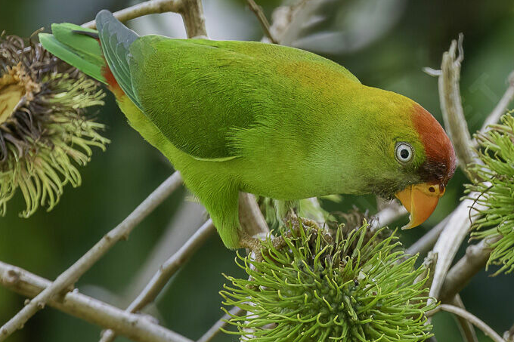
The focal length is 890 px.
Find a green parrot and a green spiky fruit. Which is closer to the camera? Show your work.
Green parrot: pixel (263, 121), depth ≈ 26.9 cm
Green spiky fruit: pixel (332, 318), depth ≈ 22.6 cm
Comparison: 22.6 < 26.9
Closer: green spiky fruit
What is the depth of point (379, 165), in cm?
25.4
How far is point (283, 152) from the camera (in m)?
0.266
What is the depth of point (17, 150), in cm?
28.0
